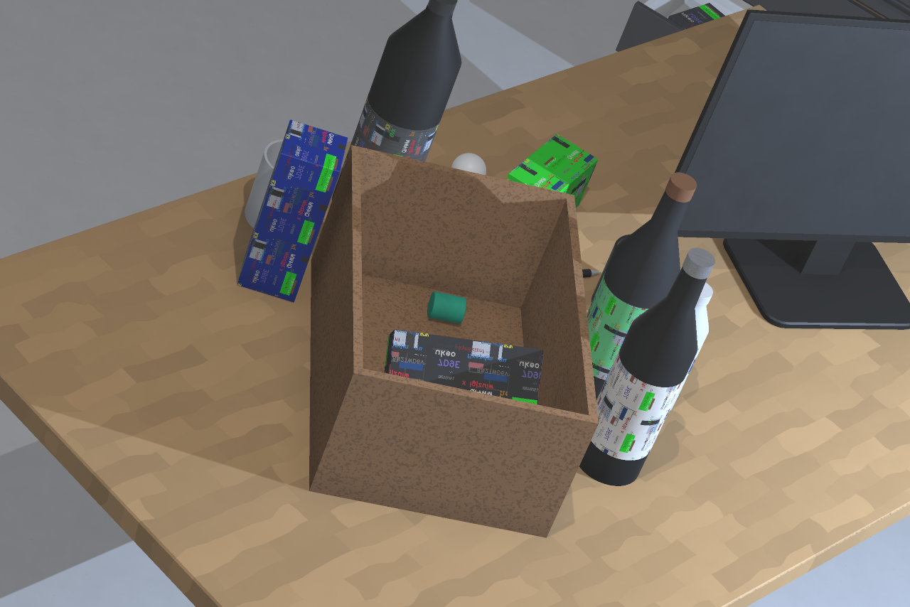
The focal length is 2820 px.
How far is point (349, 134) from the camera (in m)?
4.654
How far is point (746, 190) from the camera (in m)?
3.328
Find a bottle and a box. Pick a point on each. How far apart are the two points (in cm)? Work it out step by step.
Bottle: at (637, 276), depth ≈ 306.6 cm
Box: at (292, 210), depth ≈ 307.9 cm
Gap across the image ≈ 38.2 cm
Depth gap = 307.9 - 306.6 = 1.3 cm
Total distance = √(gap across the image² + depth gap²) = √(38.2² + 1.3²) = 38.2 cm
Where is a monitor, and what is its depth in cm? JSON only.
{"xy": [808, 166], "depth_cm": 333.3}
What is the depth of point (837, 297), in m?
3.463
